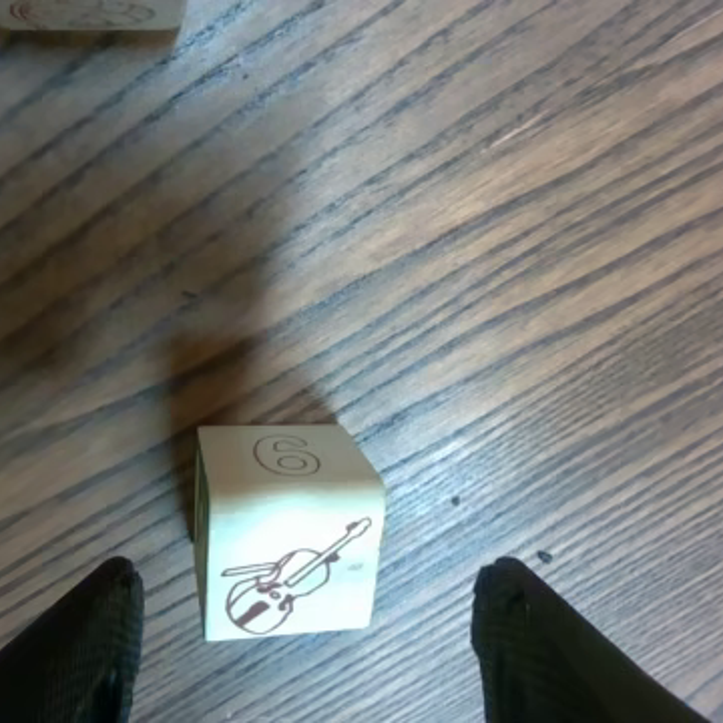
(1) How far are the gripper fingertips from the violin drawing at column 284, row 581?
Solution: 1.8 cm away.
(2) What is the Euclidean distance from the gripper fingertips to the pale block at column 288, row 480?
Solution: The gap is 2.0 cm.
